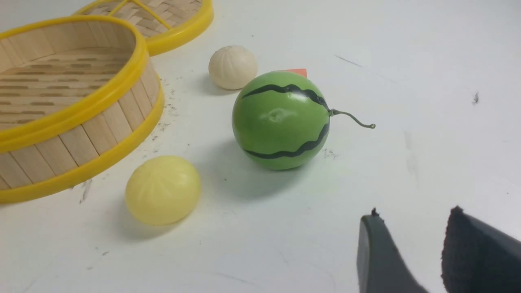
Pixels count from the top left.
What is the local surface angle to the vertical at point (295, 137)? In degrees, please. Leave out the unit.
10
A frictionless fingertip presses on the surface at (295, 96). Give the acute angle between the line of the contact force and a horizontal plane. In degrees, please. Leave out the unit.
54
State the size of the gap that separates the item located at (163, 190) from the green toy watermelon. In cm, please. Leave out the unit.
3.6
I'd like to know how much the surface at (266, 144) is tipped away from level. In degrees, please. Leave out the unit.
81
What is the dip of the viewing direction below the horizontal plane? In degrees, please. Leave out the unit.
42
